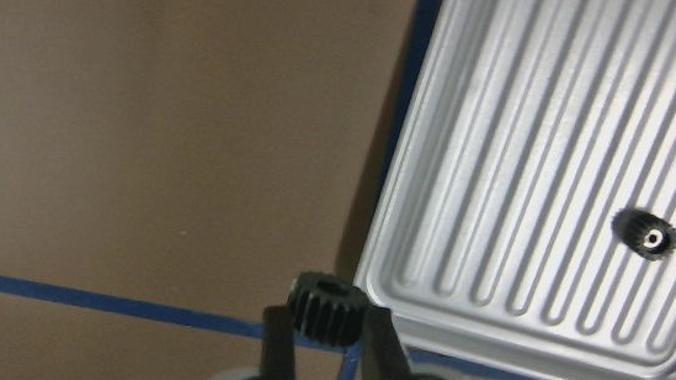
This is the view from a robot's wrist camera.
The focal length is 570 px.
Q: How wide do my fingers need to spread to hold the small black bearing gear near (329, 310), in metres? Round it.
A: 0.02 m
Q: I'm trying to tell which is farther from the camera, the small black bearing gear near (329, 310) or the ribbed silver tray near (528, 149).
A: the ribbed silver tray
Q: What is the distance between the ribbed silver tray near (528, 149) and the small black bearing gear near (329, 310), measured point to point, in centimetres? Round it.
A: 18 cm
